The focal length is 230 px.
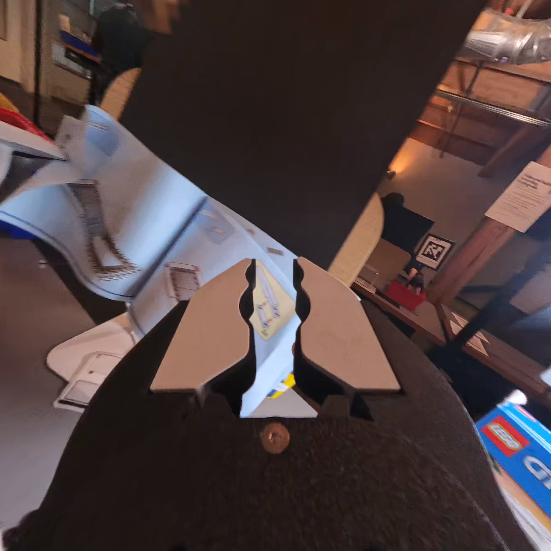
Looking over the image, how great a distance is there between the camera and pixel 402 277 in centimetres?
161.2

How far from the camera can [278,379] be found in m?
0.213

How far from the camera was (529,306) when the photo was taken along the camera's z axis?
163.0 cm

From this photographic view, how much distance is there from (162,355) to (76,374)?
33.6cm

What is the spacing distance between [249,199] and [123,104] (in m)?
0.187

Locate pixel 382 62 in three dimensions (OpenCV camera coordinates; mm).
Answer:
(98, -196, 213)

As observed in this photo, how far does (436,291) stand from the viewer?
82.83 inches

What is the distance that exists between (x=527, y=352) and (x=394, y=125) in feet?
7.289

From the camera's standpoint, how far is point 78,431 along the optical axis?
0.177ft

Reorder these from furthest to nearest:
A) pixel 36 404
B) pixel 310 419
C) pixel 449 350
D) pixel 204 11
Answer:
pixel 449 350 → pixel 36 404 → pixel 204 11 → pixel 310 419

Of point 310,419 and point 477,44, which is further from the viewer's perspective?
point 477,44

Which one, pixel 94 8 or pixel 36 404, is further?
pixel 94 8

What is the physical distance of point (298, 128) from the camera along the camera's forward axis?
0.736ft

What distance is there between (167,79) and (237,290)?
0.924 feet

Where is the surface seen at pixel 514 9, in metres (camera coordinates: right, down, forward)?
(2.025, -2.258, 1.962)

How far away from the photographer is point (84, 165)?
0.206 metres

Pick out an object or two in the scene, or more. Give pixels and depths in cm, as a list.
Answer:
- dark table (29, 298): 36.4 cm
- booklet (167, 214): 22.1 cm
- blue box (519, 453): 25.3 cm
- tall dark panel (268, 119): 22.9 cm
- yellow picture panel (271, 301): 21.6 cm

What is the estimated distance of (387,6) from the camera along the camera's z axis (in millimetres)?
212
